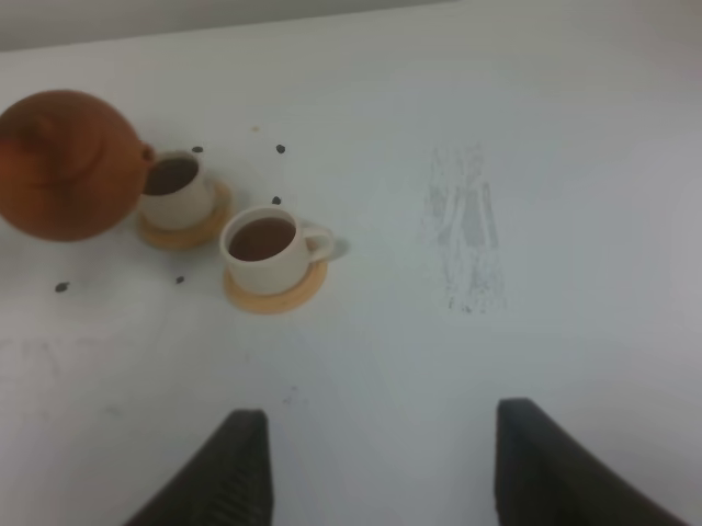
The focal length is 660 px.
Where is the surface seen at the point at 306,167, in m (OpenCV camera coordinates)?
(-0.034, -0.082, 0.540)

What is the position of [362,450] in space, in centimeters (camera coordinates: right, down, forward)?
(0.8, 10.3, 37.3)

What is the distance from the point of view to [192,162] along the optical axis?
0.500 metres

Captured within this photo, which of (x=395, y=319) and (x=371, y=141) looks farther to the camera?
(x=371, y=141)

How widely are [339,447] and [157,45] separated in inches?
19.72

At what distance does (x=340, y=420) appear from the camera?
38.7 cm

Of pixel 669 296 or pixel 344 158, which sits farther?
pixel 344 158

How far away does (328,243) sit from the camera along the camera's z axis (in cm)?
46.0

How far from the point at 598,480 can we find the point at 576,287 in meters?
0.359

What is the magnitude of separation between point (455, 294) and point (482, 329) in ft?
0.106

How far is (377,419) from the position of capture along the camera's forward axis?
0.385m

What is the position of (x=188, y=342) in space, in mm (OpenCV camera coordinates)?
(-107, 50, 440)

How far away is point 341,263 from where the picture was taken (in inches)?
18.42

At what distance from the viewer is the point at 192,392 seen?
0.413m

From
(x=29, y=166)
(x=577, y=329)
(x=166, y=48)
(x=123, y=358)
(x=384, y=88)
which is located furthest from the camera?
(x=166, y=48)

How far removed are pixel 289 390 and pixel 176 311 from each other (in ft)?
0.354

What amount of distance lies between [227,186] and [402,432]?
0.239 m

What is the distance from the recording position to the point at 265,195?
52.4cm

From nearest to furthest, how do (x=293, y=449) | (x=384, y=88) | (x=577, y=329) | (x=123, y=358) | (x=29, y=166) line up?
1. (x=29, y=166)
2. (x=293, y=449)
3. (x=577, y=329)
4. (x=123, y=358)
5. (x=384, y=88)

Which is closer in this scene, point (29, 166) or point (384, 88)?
point (29, 166)

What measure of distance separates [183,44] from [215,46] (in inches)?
1.44

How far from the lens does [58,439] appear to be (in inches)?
15.91

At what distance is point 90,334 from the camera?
1.491 feet
